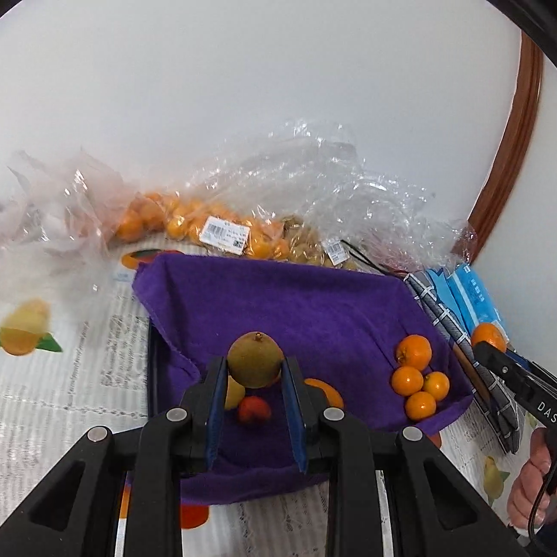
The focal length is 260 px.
Input: With two side-by-side cameras at this spot, which would have the bigger pixel offset between views: the small red fruit at x=254, y=411 or the small round yellow-green fruit at x=254, y=356?
Output: the small round yellow-green fruit
Input: To bring the camera into contact with one of the small red fruit at x=254, y=411 or the small round yellow-green fruit at x=254, y=356, which needs more travel?
Output: the small red fruit
